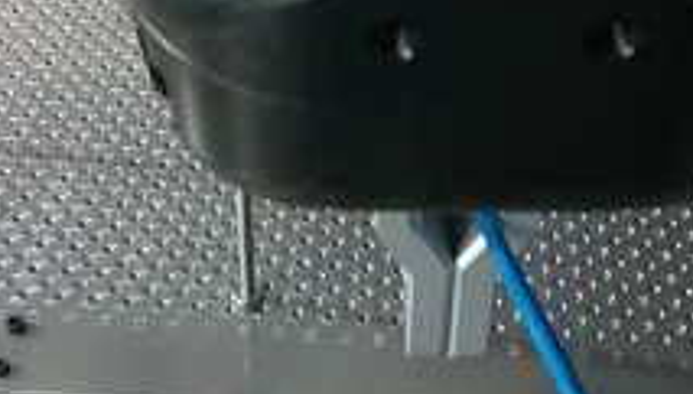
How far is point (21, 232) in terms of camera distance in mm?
619

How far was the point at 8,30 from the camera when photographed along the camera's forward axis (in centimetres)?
76.8

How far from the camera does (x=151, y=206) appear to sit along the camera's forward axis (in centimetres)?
64.3

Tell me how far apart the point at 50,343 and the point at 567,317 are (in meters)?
0.303

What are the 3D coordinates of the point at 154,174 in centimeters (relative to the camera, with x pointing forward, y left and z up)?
(66.4, 12.8, 1.5)

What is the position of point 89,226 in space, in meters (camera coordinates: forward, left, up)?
(0.627, 0.162, -0.019)

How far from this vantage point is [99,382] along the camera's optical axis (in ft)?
1.777

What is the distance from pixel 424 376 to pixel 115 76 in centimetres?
33.7

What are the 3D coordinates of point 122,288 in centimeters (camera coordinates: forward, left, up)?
(59.2, 13.4, -5.5)

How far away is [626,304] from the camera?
1.973 feet

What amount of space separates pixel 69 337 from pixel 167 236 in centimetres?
9.4

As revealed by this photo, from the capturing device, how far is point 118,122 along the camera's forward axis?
700 mm

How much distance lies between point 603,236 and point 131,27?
1.286ft

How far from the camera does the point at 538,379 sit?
1.829 ft

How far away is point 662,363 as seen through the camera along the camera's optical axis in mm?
571

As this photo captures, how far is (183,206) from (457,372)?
0.211 m

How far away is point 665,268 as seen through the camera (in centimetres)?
62.6
